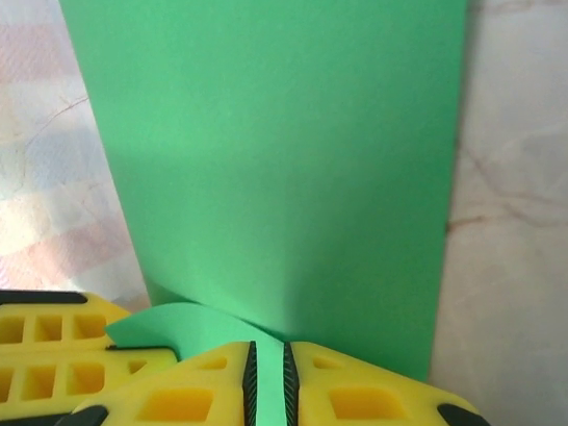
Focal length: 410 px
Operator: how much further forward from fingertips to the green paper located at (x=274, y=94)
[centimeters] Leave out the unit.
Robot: 1.0
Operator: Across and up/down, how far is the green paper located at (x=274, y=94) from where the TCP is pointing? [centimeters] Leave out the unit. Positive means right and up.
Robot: 0.0, 5.8
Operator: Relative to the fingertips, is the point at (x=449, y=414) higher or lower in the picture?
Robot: lower
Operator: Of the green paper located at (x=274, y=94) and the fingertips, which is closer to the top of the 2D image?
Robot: the green paper located at (x=274, y=94)
